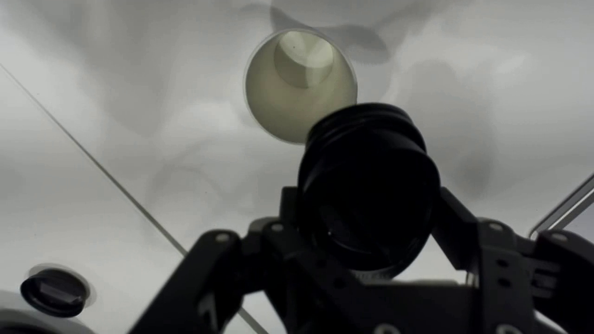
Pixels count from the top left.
Point (x=525, y=276) is at a depth of 9.0 centimeters.
From the viewpoint of this photo, the black lid at pixel (x=366, y=185) is 14.2 centimeters away.
The z-distance from the camera to point (x=73, y=86) is 31.6 centimeters.
From the camera's viewpoint, the closer of point (x=487, y=175) and point (x=48, y=263) is point (x=487, y=175).
The distance from the camera to point (x=87, y=153) exceeds that to point (x=239, y=76) by 4.8 centimeters.
A straight line from point (x=401, y=73) to the black lid at pixel (x=366, y=185) would be 19.0 centimeters long.
A string stretched from point (x=487, y=175) to point (x=73, y=86) would measure 41.0 centimeters.
